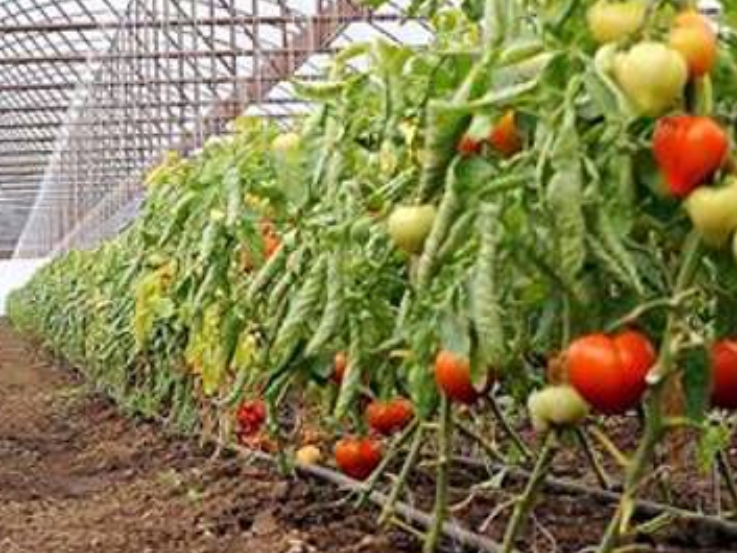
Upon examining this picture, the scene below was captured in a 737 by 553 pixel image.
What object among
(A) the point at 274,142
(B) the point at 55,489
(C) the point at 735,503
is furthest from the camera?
(B) the point at 55,489

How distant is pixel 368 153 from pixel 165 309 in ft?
8.89

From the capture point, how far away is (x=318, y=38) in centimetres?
1251

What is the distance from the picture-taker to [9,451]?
376 inches

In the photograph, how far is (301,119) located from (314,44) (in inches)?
297

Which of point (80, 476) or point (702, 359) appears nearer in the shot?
point (702, 359)

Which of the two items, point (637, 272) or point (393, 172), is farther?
point (393, 172)

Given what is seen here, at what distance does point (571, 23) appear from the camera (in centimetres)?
287

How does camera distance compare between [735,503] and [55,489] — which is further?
[55,489]

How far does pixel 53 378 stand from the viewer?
1608 cm

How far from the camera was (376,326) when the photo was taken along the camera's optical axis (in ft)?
13.5

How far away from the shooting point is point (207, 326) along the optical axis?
6097mm

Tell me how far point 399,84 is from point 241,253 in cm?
206

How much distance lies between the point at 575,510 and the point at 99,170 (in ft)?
66.4

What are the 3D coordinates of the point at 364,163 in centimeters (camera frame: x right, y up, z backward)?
(-1, 26, -429)

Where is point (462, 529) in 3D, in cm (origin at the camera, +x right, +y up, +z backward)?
(21, -57, -421)

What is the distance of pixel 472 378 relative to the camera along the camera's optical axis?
3164 millimetres

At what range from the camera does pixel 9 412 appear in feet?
41.1

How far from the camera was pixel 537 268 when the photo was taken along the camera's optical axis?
3.14m

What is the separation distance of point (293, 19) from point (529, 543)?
8.72 metres

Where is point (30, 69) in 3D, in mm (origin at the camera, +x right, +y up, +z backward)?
(-5063, 3110, -28232)

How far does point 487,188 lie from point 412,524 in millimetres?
1894

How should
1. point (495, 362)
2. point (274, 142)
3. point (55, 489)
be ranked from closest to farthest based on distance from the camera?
point (495, 362) < point (274, 142) < point (55, 489)
